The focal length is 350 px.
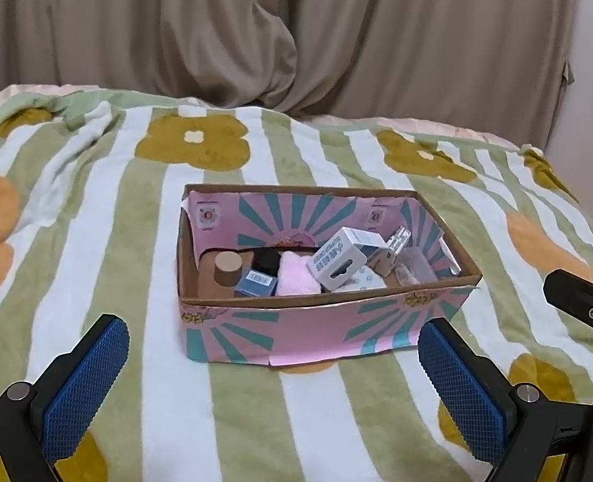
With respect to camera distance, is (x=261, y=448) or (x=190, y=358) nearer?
(x=261, y=448)

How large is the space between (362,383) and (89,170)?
551 mm

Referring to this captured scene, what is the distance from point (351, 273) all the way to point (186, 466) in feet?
0.860

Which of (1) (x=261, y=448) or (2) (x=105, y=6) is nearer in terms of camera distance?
(1) (x=261, y=448)

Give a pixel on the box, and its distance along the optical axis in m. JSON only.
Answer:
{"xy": [325, 296], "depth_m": 0.295}

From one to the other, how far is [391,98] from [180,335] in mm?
1033

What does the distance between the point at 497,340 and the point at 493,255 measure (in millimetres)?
164

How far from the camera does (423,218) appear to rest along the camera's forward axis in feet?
1.466

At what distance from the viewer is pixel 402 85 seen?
1.046m

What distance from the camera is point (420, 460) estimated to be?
26.6cm

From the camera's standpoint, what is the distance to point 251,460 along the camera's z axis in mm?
262

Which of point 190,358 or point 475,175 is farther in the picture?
point 475,175

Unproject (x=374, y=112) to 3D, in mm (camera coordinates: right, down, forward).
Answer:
(271, -432, 1102)

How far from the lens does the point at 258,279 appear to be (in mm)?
379

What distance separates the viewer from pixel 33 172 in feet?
1.470

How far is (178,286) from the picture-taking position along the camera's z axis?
0.897ft

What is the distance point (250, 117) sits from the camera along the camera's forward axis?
0.825 metres

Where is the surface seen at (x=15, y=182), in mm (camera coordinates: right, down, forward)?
(-460, -89, 423)
